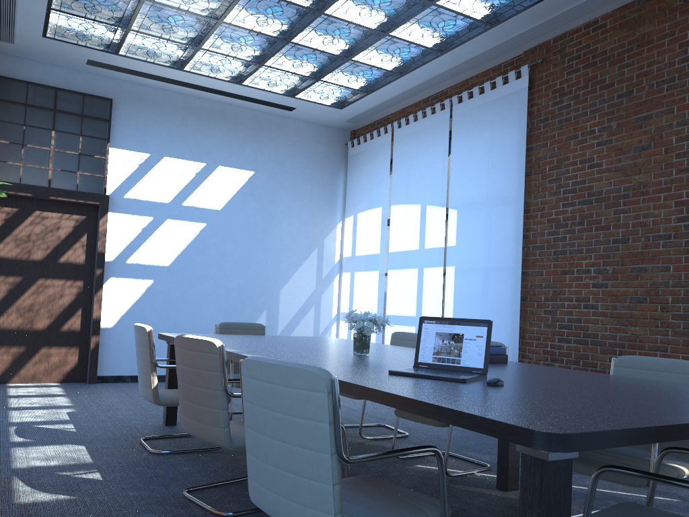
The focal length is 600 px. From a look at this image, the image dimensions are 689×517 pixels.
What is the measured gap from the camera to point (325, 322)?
9397mm

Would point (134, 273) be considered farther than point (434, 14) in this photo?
Yes

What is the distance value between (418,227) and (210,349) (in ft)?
16.7

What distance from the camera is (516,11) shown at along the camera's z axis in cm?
566

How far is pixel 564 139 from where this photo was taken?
5.91 m

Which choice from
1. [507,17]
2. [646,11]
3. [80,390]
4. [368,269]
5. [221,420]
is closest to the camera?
[221,420]

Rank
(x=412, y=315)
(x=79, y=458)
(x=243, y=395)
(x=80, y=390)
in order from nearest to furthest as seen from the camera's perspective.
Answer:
(x=243, y=395) < (x=79, y=458) < (x=80, y=390) < (x=412, y=315)

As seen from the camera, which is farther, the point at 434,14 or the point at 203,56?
the point at 203,56

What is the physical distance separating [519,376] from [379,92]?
573 cm

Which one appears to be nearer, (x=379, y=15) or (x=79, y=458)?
(x=79, y=458)

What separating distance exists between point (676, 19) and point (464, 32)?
6.44ft

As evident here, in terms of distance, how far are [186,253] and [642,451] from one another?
646 cm

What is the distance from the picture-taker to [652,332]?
4984mm

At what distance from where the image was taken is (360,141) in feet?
30.2

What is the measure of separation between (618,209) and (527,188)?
1.14 meters

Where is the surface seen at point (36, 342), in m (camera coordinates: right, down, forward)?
(-3.83, 0.75, 7.43)

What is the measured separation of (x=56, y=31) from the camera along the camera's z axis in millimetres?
6606

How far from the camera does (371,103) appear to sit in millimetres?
8328

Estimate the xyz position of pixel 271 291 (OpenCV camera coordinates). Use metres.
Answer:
(-1.10, 0.13, 8.95)

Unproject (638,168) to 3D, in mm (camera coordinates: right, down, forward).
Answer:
(2562, -989, 5189)

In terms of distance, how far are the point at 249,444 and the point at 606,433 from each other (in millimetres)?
1216

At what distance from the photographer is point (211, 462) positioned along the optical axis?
4.15m

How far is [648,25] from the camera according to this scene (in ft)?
17.1
